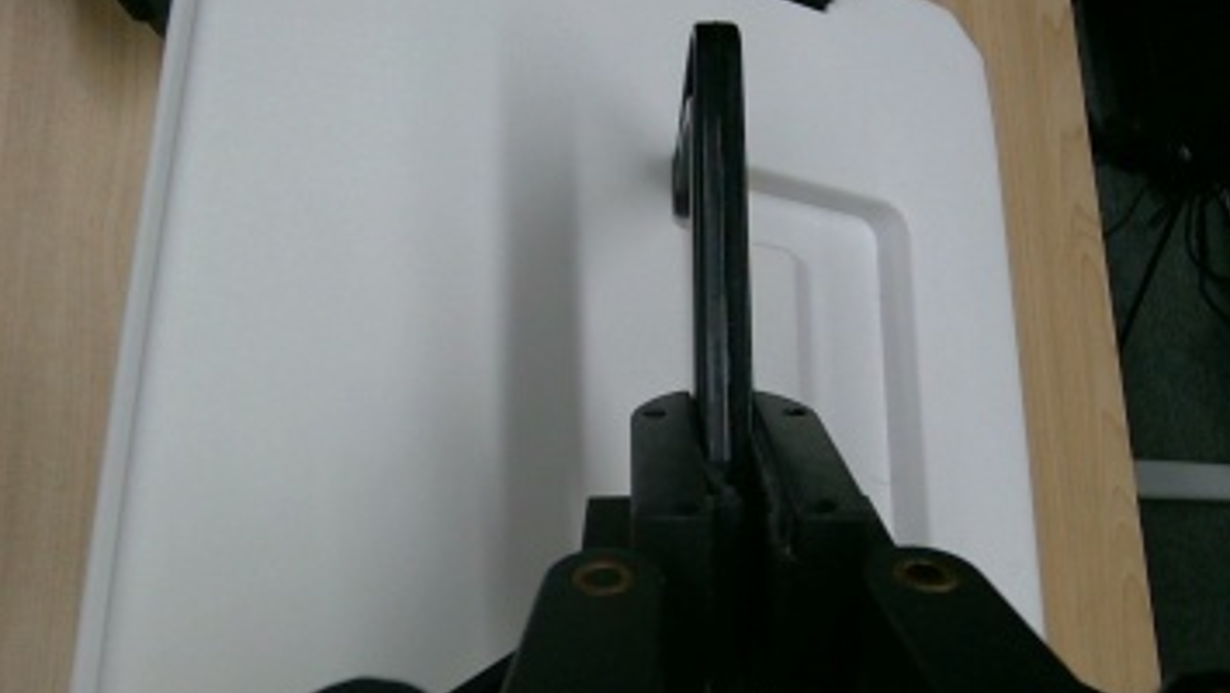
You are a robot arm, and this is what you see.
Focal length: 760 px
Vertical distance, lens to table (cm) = 29.4
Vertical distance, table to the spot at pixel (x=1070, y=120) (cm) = 0.0
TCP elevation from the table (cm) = 19.3
